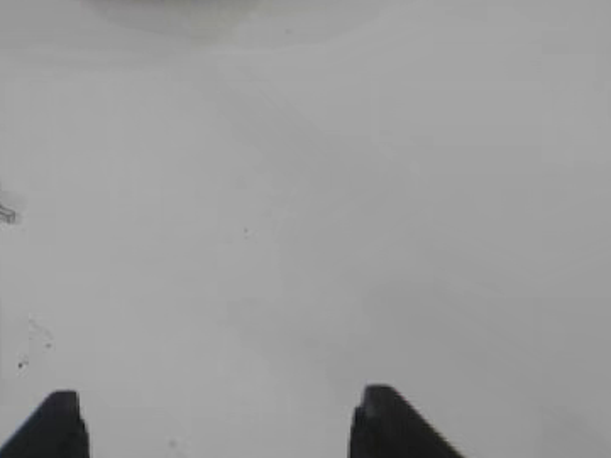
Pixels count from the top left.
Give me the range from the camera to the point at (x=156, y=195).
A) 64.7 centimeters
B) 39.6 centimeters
B)

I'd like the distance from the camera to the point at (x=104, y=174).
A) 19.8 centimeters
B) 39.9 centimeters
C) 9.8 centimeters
B)

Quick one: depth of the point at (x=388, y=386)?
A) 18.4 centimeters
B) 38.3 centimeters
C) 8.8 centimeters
B)

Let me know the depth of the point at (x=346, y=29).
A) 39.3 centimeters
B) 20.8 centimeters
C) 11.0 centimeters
A)

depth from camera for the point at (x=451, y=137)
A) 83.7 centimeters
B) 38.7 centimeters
B)

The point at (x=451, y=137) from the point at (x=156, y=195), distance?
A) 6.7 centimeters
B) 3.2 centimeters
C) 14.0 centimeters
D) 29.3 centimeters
C)

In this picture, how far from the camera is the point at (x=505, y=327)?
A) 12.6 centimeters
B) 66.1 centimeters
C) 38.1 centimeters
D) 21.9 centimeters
C)

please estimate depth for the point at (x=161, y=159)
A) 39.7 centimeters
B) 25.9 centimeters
A)

